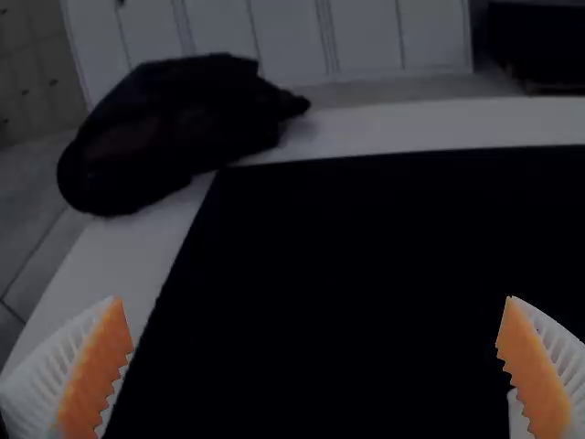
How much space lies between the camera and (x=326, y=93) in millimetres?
3282

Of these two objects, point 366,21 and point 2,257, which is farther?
point 366,21

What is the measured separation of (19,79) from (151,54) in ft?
4.709

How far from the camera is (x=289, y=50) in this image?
3.352 m

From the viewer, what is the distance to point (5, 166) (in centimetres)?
346.6

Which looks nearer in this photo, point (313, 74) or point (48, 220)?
point (48, 220)

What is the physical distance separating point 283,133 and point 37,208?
2.386 meters

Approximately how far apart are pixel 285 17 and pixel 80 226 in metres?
1.960

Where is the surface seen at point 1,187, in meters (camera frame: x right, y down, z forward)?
(-2.398, -0.307, 3.057)

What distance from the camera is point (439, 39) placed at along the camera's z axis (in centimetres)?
321.2

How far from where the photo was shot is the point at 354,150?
82.6cm

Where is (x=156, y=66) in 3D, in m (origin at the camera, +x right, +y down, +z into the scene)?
(-0.311, -0.311, 0.876)

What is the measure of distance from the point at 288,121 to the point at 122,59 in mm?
3047

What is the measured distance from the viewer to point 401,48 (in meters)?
3.284

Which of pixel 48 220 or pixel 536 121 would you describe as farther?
pixel 48 220

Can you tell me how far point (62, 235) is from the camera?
7.520ft

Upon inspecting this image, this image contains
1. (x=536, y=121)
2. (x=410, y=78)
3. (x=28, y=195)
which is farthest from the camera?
(x=410, y=78)

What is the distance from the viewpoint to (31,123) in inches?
150.57

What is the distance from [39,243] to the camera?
225.9 cm

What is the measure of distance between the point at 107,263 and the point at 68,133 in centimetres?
374.8

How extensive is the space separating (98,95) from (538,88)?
10.806ft

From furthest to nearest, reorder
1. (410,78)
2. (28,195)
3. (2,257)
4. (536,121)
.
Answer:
(410,78) > (28,195) > (2,257) > (536,121)

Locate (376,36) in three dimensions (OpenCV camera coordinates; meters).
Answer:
(0.395, -1.332, 3.248)
